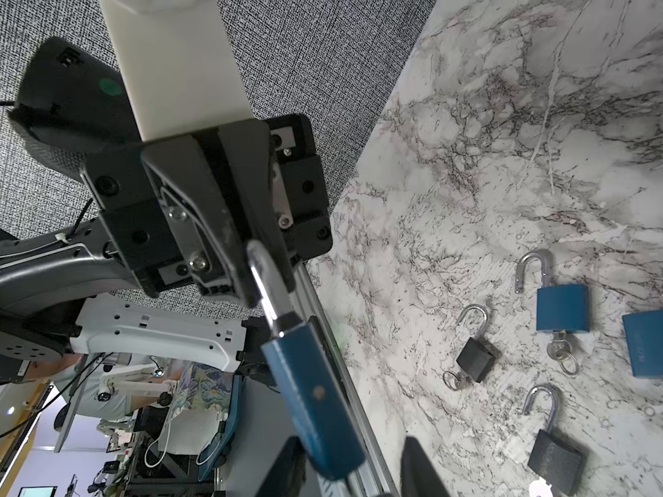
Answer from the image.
Q: Hit the black padlock at (557, 461) sideways toward the nearest side edge of the frame. Which way is that, left or right?
A: right
Q: A scanner reads this picture one horizontal line at a time, beginning with the top line. Which of the blue metal padlock at (563, 305) or the black padlock at (557, 461) does it reach first?
A: the blue metal padlock
